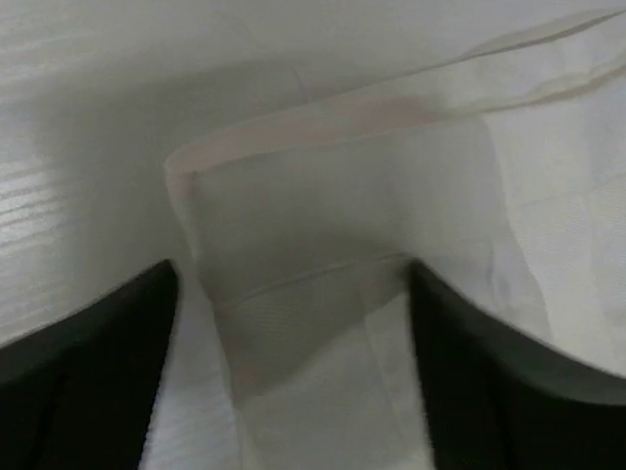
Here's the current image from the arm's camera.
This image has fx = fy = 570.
Question: The spot at pixel x=451, y=200 is how far from the camera?
[A] 17.7 centimeters [B] 5.7 centimeters [C] 10.1 centimeters
Answer: [A]

Question: The spot at pixel x=337, y=125 is how far from the camera?
[A] 29.3 centimeters [B] 16.3 centimeters [C] 52.5 centimeters
Answer: [B]

Question: The spot at pixel x=451, y=369 vs the spot at pixel x=521, y=62: is the first one farther from the camera?
[A] Yes [B] No
Answer: [B]

